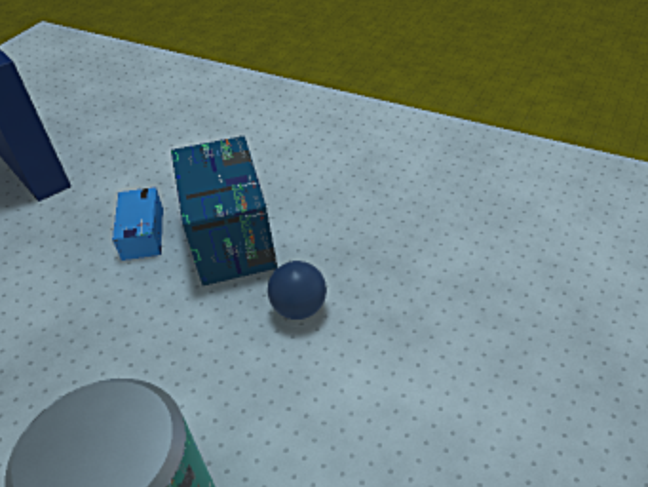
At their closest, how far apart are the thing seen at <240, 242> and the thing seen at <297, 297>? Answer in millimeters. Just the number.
23
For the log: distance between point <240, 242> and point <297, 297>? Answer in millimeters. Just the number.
65
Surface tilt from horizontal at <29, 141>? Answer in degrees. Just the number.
90
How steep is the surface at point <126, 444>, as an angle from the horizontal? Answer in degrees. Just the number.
0
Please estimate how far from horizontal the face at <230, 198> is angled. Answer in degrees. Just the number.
0
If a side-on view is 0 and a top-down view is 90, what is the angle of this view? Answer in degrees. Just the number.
44
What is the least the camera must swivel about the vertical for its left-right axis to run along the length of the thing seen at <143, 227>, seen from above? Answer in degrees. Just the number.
82
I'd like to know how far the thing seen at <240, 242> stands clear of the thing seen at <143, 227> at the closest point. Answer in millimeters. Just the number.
21
